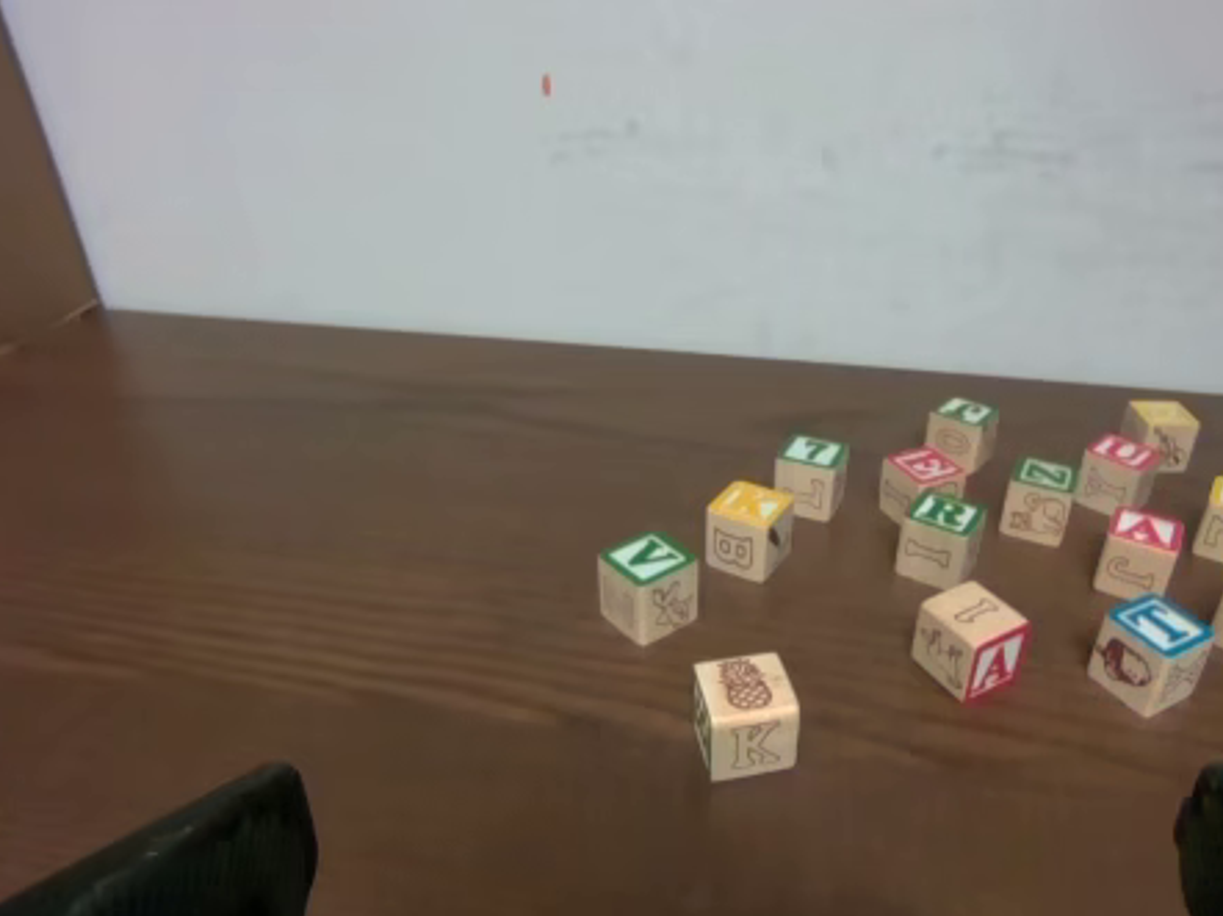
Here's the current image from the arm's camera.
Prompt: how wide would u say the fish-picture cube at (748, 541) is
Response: 3.7cm

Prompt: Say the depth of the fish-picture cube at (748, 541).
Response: 39.2cm

